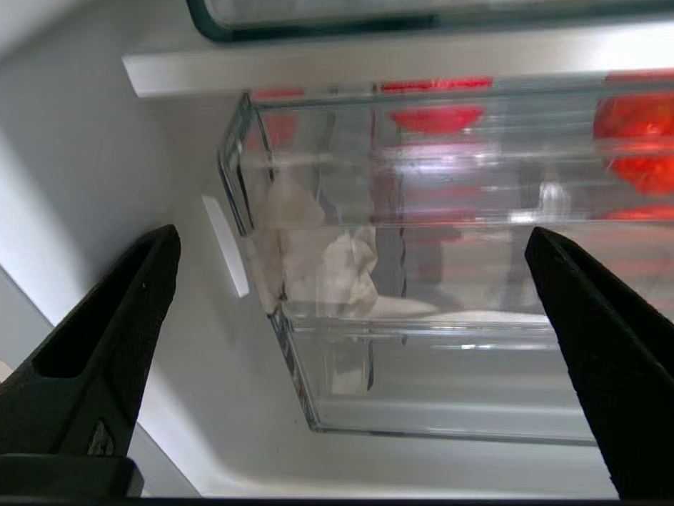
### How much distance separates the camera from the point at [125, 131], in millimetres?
107 millimetres

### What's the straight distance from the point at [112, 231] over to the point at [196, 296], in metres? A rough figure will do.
0.04 metres

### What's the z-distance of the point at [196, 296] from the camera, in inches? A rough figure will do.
6 inches

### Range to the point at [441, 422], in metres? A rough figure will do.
0.21 metres

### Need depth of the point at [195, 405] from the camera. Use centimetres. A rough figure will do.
15 centimetres

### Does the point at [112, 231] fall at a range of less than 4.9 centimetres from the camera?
no

